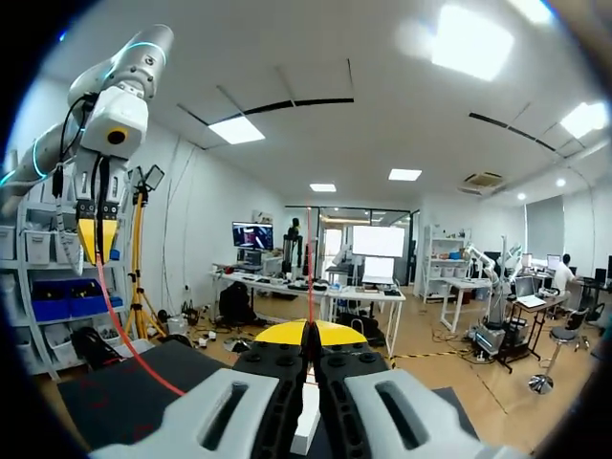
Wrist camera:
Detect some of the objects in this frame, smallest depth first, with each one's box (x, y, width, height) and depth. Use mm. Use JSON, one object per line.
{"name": "black backpack", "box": [219, 282, 38, 44], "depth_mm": 1993}
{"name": "white desk", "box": [327, 287, 78, 70], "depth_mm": 2052}
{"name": "white desk", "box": [440, 278, 52, 55], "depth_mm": 2221}
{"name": "white desk", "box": [210, 272, 117, 51], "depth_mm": 2281}
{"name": "laptop", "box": [361, 256, 33, 29], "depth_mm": 2288}
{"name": "computer monitor", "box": [232, 222, 41, 29], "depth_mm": 2689}
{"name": "white storage bin", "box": [442, 267, 13, 10], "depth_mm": 3770}

